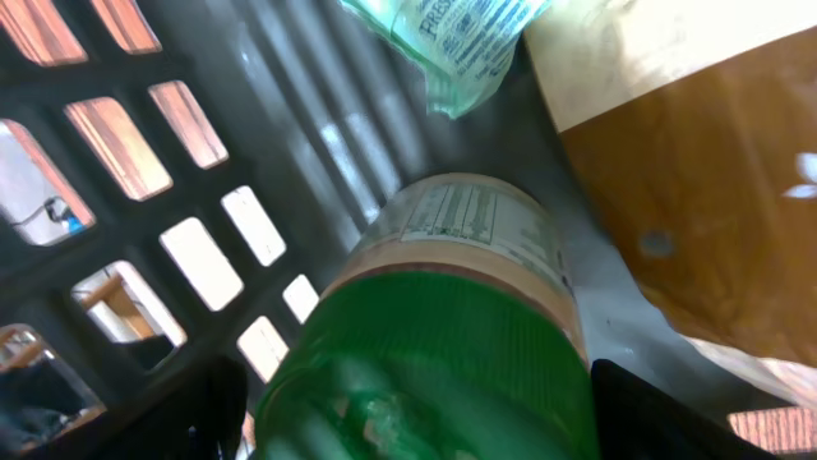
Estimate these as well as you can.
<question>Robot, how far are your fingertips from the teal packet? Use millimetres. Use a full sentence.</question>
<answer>The teal packet sits 76 mm from the gripper's fingertips.</answer>
